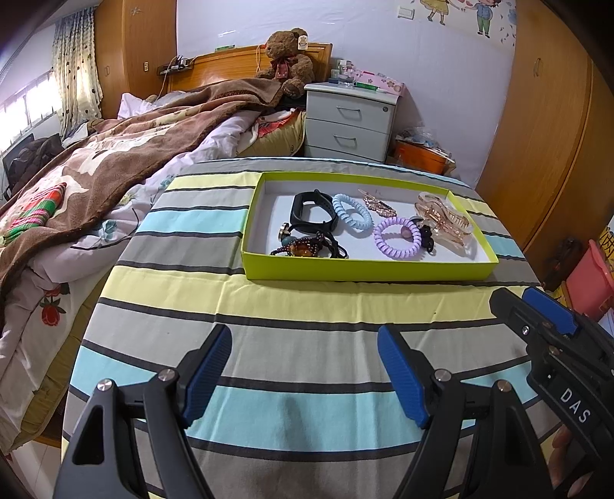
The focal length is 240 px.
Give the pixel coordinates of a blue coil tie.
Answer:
(352, 217)

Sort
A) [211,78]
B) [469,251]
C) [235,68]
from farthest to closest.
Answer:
[211,78] > [235,68] > [469,251]

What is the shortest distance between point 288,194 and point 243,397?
0.249 m

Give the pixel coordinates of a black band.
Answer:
(312, 211)

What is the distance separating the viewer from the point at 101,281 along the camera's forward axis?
0.382 meters

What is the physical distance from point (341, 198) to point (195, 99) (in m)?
1.218

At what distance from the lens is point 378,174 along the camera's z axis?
0.371 m

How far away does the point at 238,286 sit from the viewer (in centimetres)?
20.6

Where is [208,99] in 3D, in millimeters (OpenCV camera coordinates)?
(-504, -869, 949)

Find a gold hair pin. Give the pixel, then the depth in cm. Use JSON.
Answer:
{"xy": [378, 205], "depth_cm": 29.3}

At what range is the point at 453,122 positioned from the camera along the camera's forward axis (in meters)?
0.982

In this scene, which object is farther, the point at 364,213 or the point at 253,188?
the point at 253,188

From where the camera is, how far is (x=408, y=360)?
7.8 cm

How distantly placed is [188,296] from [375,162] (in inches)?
39.75

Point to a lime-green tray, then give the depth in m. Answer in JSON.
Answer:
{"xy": [360, 270], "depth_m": 0.201}

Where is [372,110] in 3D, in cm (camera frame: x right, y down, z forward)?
(28.7, -63.8, 79.8)

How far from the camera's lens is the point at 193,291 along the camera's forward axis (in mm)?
200

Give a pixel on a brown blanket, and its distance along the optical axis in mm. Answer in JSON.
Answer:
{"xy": [115, 153], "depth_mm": 534}

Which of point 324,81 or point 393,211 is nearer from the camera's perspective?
point 393,211

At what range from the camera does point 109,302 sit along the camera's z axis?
0.596 feet

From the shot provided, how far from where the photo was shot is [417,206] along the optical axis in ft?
0.918

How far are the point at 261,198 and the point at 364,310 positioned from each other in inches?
7.15

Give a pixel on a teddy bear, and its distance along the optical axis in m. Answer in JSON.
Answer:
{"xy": [285, 63], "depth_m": 0.870}
